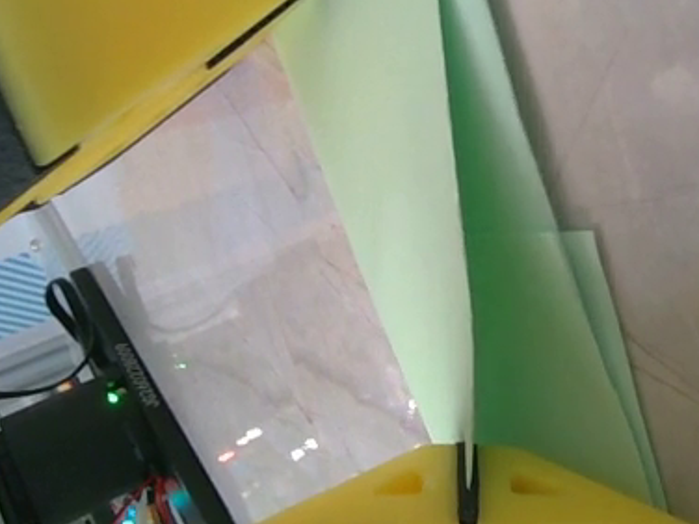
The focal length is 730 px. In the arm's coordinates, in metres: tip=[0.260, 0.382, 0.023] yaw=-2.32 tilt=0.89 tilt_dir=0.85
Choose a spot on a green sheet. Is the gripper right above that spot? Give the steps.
Green sheet: at (395, 32)
Where the gripper would land: (515, 455)
Offset right in the image ≈ -0.024 m
Offset up in the image ≈ 0.052 m
Image right, in the arm's axes = (cos(yaw), sin(yaw)) = (cos(-2.32), sin(-2.32)) = (-0.681, -0.732)
Image up, in the arm's axes = (-sin(yaw), cos(yaw)) = (0.732, -0.681)
Move = offset right * image right + offset up * image up = -0.024 * (-0.681, -0.732) + 0.052 * (0.732, -0.681) = (0.054, -0.018) m
Target = tip + move = (0.260, 0.382) + (0.054, -0.018) = (0.314, 0.364) m
Distance to move = sqrt(0.054^2 + (-0.018)^2) = 0.057 m
Lined up (within 0.02 m)? 0.057 >= 0.02, so no
